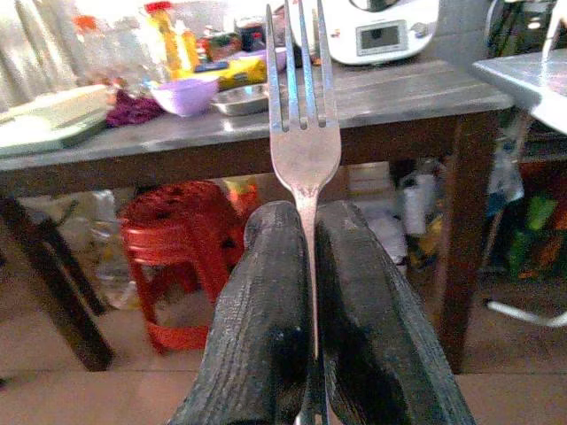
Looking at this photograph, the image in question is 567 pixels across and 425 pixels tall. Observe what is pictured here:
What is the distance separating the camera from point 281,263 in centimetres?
6.7

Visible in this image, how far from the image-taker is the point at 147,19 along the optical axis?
42.91 inches

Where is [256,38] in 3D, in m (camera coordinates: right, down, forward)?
(-0.083, -0.523, 1.093)

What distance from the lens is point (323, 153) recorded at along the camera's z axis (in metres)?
0.114

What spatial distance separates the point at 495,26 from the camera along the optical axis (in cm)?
99.3

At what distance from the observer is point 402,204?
1088 mm

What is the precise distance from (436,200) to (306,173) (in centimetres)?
105.2

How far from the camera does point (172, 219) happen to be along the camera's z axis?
0.917 meters

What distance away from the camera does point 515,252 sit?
1024mm

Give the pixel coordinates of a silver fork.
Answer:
[304, 134]

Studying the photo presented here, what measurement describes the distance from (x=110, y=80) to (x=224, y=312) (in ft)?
4.229

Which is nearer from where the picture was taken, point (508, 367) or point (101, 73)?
point (508, 367)

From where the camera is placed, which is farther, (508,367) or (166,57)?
(166,57)

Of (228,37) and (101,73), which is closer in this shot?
(228,37)

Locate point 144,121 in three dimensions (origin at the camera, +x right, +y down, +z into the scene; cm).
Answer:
(-30.4, -19.3, 78.6)

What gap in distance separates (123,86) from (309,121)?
1.206m

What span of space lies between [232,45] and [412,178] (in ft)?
2.274

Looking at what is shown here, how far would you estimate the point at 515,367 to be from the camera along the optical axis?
2.995 feet
